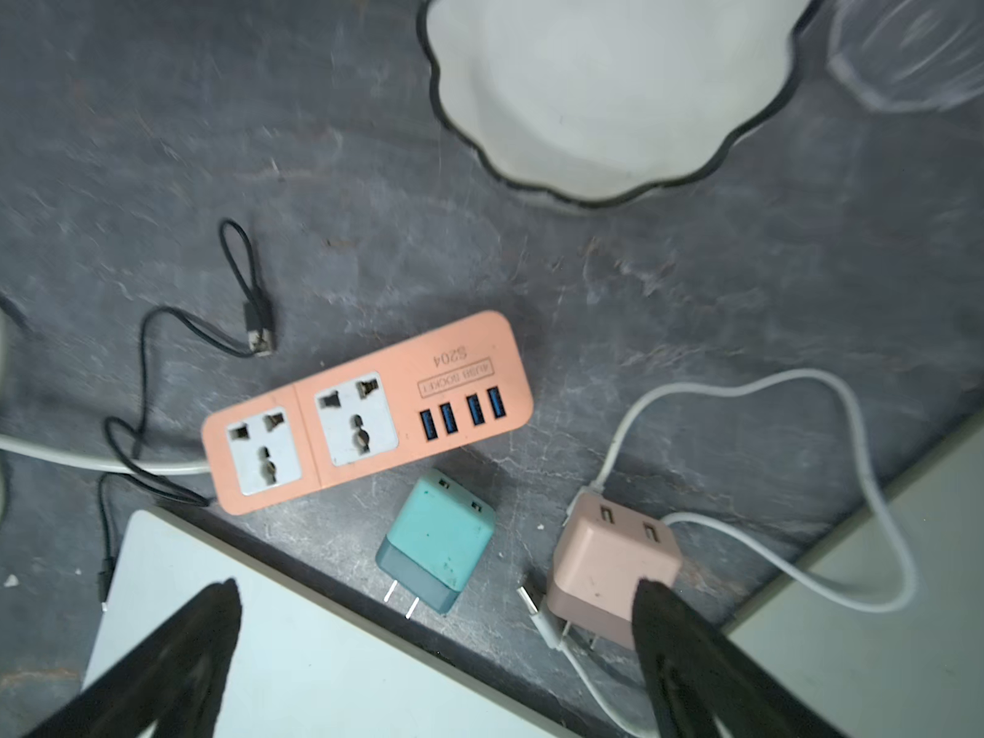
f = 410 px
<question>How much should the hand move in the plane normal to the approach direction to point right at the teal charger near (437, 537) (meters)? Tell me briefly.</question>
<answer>Move 0.001m to the left and 0.059m down.</answer>
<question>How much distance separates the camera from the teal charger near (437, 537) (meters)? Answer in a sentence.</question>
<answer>Seen from the camera, the teal charger near (437, 537) lies at a depth of 0.186m.</answer>
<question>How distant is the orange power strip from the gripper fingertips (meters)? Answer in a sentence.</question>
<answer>Measured at the fingertips, my distance to the orange power strip is 0.103m.</answer>
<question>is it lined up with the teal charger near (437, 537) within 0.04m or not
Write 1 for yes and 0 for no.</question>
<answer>0</answer>
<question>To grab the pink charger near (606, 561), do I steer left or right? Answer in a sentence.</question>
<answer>To reach the pink charger near (606, 561), the hand has to go right.</answer>
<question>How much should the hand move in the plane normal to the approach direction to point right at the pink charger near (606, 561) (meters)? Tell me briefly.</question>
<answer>Move the gripper 0.067m to the right and 0.052m down.</answer>
